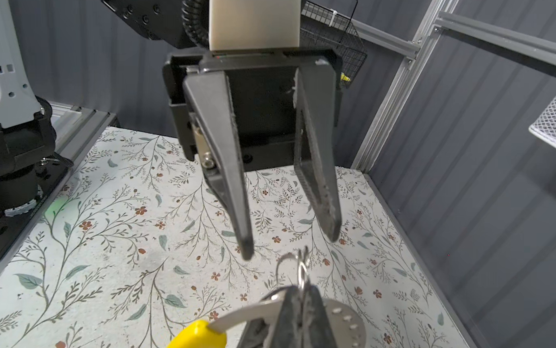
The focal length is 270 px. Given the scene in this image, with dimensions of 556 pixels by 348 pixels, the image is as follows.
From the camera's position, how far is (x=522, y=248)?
17.57 inches

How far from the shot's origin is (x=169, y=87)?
149 millimetres

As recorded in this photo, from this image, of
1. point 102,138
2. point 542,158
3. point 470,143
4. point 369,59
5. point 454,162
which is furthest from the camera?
point 369,59

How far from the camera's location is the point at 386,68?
28.87 inches

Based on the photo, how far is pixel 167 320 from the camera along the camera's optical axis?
0.396 m

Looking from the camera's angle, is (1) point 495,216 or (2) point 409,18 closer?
(1) point 495,216

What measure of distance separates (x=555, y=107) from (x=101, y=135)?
822mm

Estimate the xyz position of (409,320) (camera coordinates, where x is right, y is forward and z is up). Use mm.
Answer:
(238, 491, -244)

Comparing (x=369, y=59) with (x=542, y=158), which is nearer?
(x=542, y=158)

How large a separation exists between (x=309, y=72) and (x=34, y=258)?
1.515ft

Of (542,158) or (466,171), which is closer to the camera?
(542,158)

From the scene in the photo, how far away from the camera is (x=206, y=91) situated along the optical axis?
0.128m

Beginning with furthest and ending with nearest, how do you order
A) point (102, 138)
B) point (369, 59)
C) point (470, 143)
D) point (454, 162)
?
point (369, 59) → point (102, 138) → point (454, 162) → point (470, 143)

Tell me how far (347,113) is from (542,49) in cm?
46.3

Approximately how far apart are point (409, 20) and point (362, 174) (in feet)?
1.465

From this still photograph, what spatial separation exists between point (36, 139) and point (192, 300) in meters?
0.298

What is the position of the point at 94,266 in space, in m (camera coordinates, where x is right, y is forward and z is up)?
(-0.255, 0.423, -0.119)

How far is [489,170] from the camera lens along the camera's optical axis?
510 millimetres

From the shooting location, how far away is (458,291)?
55.7 centimetres

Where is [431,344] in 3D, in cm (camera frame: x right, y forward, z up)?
(26.6, 46.9, -27.2)

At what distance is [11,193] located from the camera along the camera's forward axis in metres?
0.420

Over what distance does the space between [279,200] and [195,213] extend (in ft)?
0.613

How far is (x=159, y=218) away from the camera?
1.681ft
